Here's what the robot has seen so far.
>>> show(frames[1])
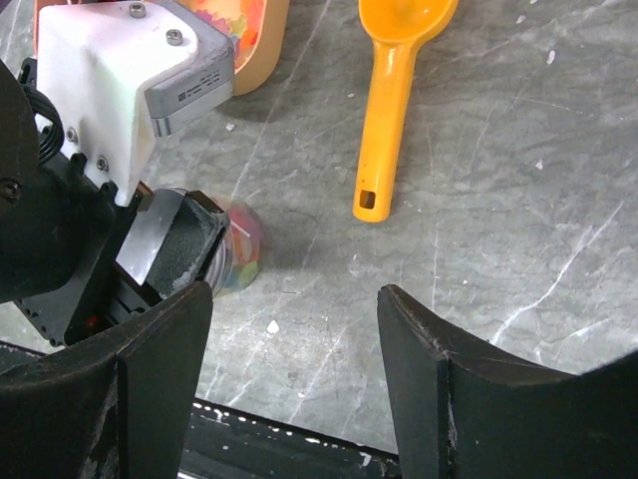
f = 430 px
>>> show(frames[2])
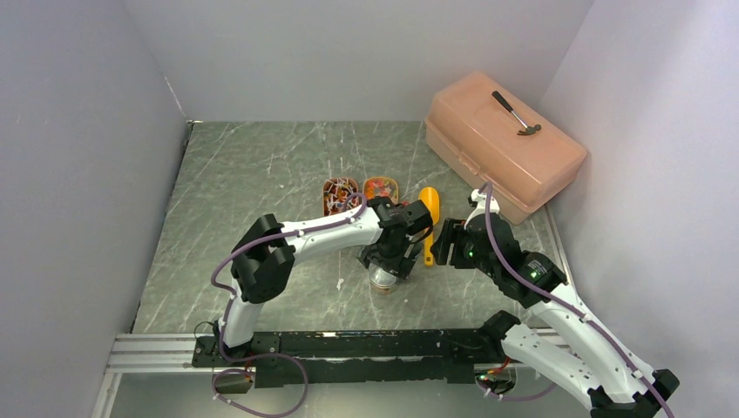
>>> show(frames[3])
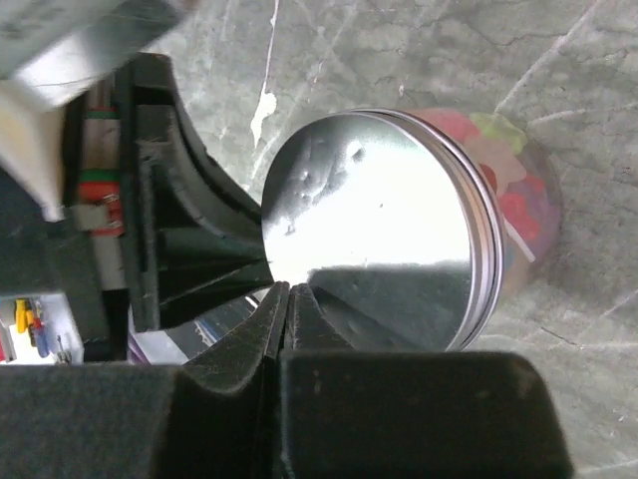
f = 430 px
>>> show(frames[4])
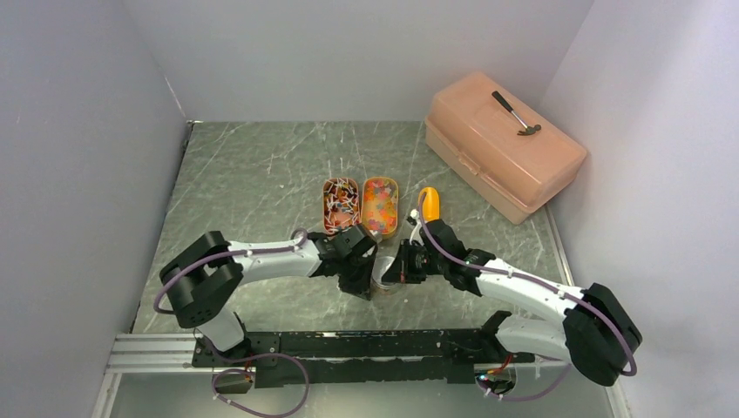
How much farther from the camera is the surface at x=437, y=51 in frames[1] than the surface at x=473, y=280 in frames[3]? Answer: 7.2 inches
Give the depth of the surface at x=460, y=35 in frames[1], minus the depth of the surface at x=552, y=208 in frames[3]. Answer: 5.6 inches
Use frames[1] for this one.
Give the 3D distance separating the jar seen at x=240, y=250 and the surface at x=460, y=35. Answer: 8.2 inches
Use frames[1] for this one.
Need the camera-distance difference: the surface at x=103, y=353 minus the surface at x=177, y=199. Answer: -3.8 inches
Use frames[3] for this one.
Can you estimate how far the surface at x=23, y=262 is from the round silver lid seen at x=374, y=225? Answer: 4.1 inches
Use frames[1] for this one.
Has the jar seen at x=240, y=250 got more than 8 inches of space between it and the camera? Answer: yes
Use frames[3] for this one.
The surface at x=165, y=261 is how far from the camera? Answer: 6.6 inches
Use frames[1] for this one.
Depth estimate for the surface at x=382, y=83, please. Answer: 10.5 inches
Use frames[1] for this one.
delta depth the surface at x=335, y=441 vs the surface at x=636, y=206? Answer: 2.4 inches
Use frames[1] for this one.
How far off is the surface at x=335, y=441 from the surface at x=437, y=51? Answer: 11.3 inches
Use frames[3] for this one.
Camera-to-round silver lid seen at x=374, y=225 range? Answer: 4.9 inches
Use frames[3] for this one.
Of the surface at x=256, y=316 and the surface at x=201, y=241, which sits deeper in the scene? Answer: the surface at x=201, y=241
